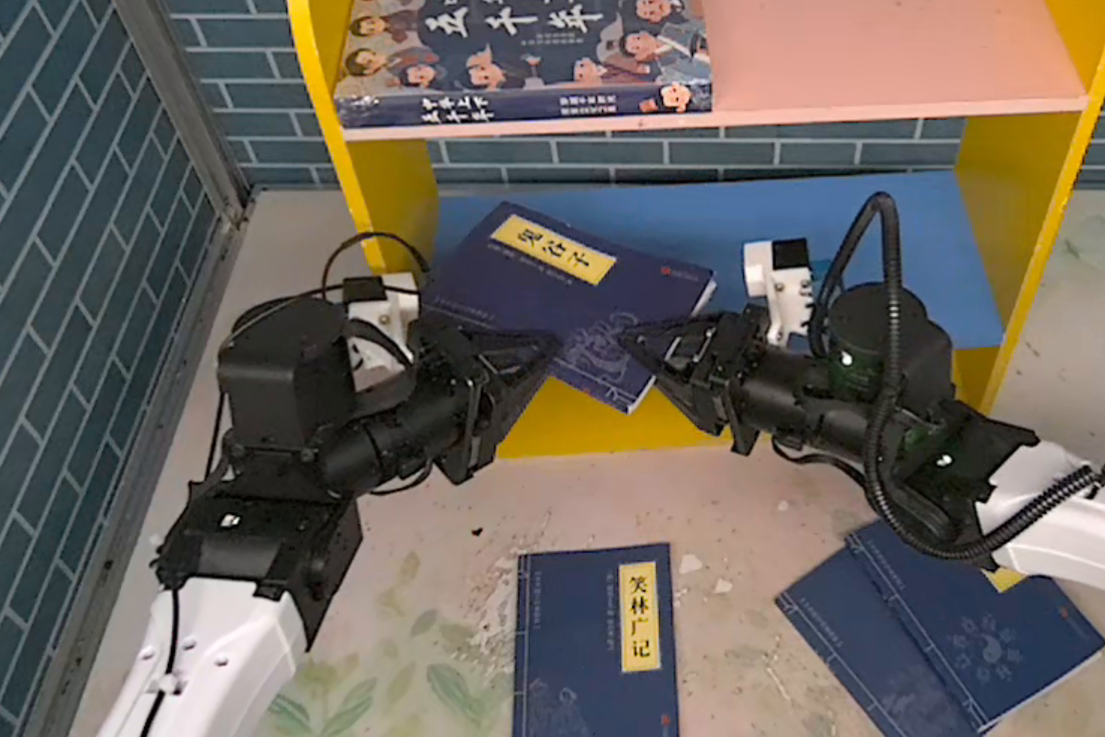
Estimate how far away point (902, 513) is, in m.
0.647
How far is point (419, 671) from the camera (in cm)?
89.6
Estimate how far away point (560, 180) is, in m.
1.284
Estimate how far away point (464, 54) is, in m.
0.716
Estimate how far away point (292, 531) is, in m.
0.561
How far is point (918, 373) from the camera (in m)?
0.615
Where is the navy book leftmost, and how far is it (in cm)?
(596, 695), 86.8 cm
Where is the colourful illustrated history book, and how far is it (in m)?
(443, 32), 0.732 m
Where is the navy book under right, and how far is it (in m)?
(843, 605), 0.921 m
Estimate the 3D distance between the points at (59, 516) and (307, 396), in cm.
54.2
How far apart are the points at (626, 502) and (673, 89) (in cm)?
43.8
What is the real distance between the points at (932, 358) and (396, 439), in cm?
31.6
